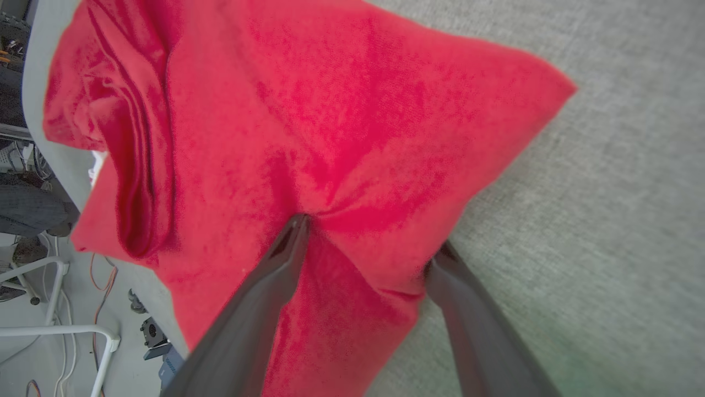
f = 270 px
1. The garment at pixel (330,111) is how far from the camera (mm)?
Roughly 98 millimetres.
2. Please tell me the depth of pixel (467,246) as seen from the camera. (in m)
It's 0.083 metres away.
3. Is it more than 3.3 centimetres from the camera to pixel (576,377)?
yes
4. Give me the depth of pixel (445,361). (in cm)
It's about 9.0 centimetres away.
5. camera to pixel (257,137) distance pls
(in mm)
Roughly 115 millimetres from the viewpoint.
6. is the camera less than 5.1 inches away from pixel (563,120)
yes
